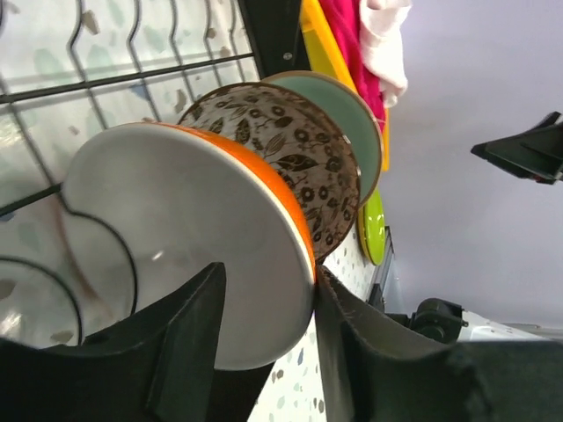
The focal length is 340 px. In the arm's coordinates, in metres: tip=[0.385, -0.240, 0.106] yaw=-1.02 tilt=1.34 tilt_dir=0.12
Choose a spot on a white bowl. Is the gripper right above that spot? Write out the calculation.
White bowl: pixel (188, 208)
Spot straight below the gripper: (125, 276)
Offset right in the image ≈ -0.027 m, ignoring height (the point only appears right of the landing spot because of the viewpoint)
Offset up in the image ≈ 0.025 m
Image right, in the arm's axes = (cos(yaw), sin(yaw)) = (cos(-1.02), sin(-1.02)) = (0.523, -0.852)
Image up, in the arm's axes = (-sin(yaw), cos(yaw)) = (0.852, 0.523)
Move = offset right · image right + offset up · image up = -0.027 · (0.523, -0.852) + 0.025 · (0.852, 0.523) = (0.007, 0.036) m
New position = tip + move = (0.385, -0.240) + (0.007, 0.036) = (0.392, -0.204) m
Length of the move = √(0.007² + 0.036²) = 0.037 m
Lined up (within 0.02 m)? 0.037 ≥ 0.02, so no
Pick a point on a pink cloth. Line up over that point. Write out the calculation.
Pink cloth: pixel (347, 18)
Spot straight below the gripper: (125, 276)
Offset right in the image ≈ 0.197 m
Offset up in the image ≈ 0.307 m
Image right, in the arm's axes = (cos(yaw), sin(yaw)) = (cos(-1.02), sin(-1.02)) = (0.523, -0.852)
Image up, in the arm's axes = (-sin(yaw), cos(yaw)) = (0.852, 0.523)
Move = offset right · image right + offset up · image up = 0.197 · (0.523, -0.852) + 0.307 · (0.852, 0.523) = (0.365, -0.007) m
New position = tip + move = (0.385, -0.240) + (0.365, -0.007) = (0.750, -0.247) m
Length of the move = √(0.365² + (-0.007)²) = 0.365 m
Lined up already (within 0.02 m)? 0.365 ≥ 0.02, so no
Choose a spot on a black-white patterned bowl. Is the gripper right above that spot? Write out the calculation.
Black-white patterned bowl: pixel (259, 114)
Spot straight below the gripper: (125, 276)
Offset right in the image ≈ 0.035 m
Offset up in the image ≈ 0.102 m
Image right, in the arm's axes = (cos(yaw), sin(yaw)) = (cos(-1.02), sin(-1.02)) = (0.523, -0.852)
Image up, in the arm's axes = (-sin(yaw), cos(yaw)) = (0.852, 0.523)
Move = offset right · image right + offset up · image up = 0.035 · (0.523, -0.852) + 0.102 · (0.852, 0.523) = (0.105, 0.024) m
New position = tip + move = (0.385, -0.240) + (0.105, 0.024) = (0.490, -0.216) m
Length of the move = √(0.105² + 0.024²) = 0.108 m
Lined up (within 0.02 m)? 0.108 ≥ 0.02, so no
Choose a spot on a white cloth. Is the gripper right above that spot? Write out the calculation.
White cloth: pixel (382, 17)
Spot straight below the gripper: (125, 276)
Offset right in the image ≈ 0.236 m
Offset up in the image ≈ 0.327 m
Image right, in the arm's axes = (cos(yaw), sin(yaw)) = (cos(-1.02), sin(-1.02)) = (0.523, -0.852)
Image up, in the arm's axes = (-sin(yaw), cos(yaw)) = (0.852, 0.523)
Move = offset right · image right + offset up · image up = 0.236 · (0.523, -0.852) + 0.327 · (0.852, 0.523) = (0.402, -0.030) m
New position = tip + move = (0.385, -0.240) + (0.402, -0.030) = (0.787, -0.270) m
Length of the move = √(0.402² + (-0.030)²) = 0.403 m
Lined up (within 0.02 m)? 0.403 ≥ 0.02, so no
